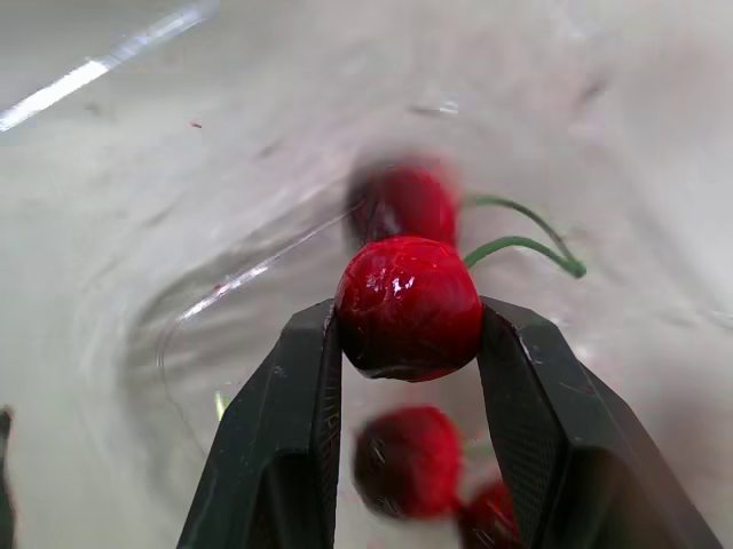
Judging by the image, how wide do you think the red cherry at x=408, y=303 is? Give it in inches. 1.1 inches
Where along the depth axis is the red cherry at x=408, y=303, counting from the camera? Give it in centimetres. 8.3 centimetres
